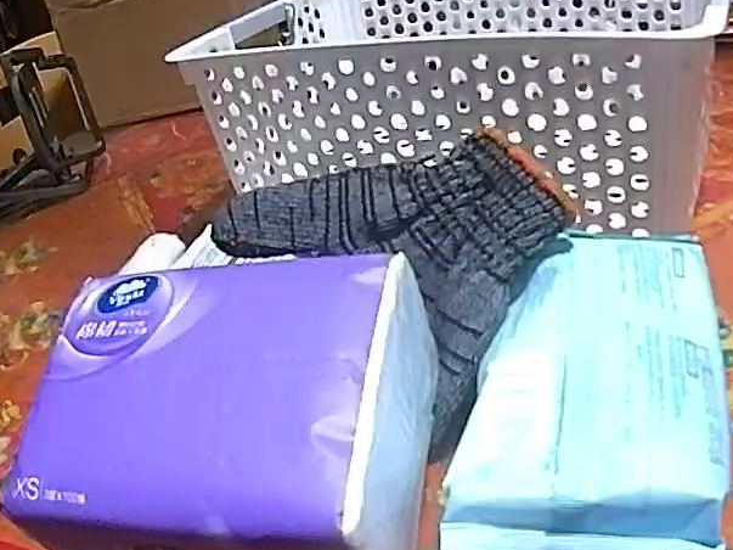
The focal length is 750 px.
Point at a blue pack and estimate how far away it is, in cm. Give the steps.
Position in the image: (596, 396)
Endpoints: (476, 395), (728, 405)
Size in pixels = √((728 − 476)² + (405 − 395)²) = 252 px
Actual size ≈ 8.5 cm
Distance = focal length × actual size / size in pixels = 750 × 8.5 / 252 = 25.3 cm
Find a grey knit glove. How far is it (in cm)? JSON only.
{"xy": [438, 236], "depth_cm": 29.0}
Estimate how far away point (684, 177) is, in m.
0.342
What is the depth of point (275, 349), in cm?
21.3
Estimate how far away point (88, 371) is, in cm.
22.3
